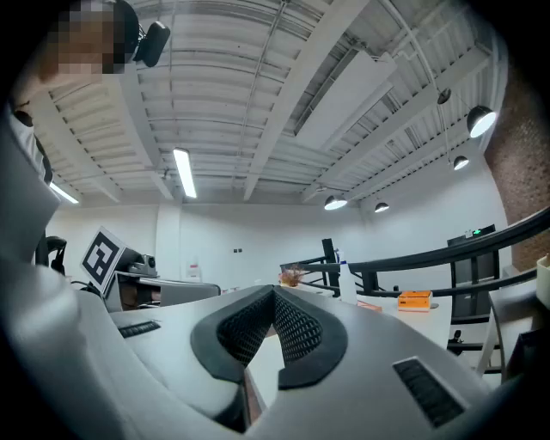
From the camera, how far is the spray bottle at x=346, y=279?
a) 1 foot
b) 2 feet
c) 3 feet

c

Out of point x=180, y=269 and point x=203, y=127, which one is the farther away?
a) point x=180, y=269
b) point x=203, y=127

a

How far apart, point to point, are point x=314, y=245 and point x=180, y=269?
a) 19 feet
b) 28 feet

a

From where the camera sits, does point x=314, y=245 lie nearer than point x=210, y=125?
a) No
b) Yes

a

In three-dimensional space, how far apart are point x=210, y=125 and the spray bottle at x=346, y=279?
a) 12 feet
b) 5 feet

a

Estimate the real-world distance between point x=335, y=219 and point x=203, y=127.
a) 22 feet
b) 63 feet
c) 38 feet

a

